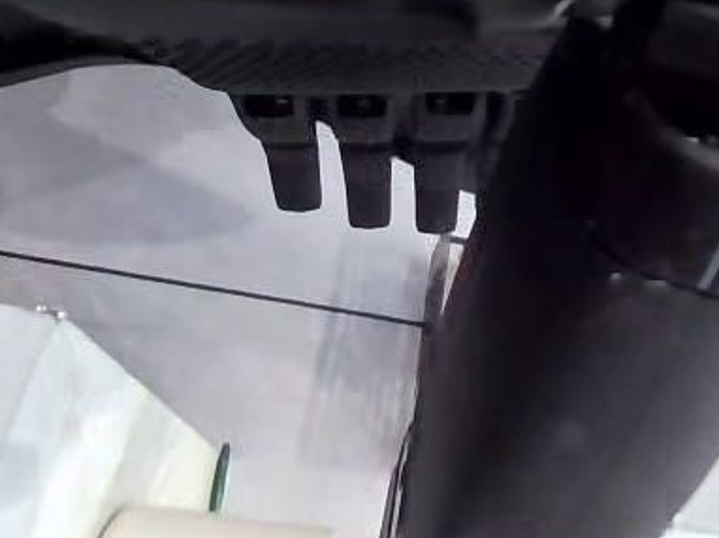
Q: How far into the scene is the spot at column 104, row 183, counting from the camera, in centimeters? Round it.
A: Close to 77 centimeters.
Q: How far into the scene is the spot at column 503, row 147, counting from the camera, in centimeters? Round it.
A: Close to 6 centimeters.
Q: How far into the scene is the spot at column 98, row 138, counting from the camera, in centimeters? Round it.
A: Close to 79 centimeters.
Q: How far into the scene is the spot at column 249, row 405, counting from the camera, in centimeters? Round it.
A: Close to 67 centimeters.
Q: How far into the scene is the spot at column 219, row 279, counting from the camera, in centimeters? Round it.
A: Close to 73 centimeters.
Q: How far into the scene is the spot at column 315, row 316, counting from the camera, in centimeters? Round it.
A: Close to 72 centimeters.
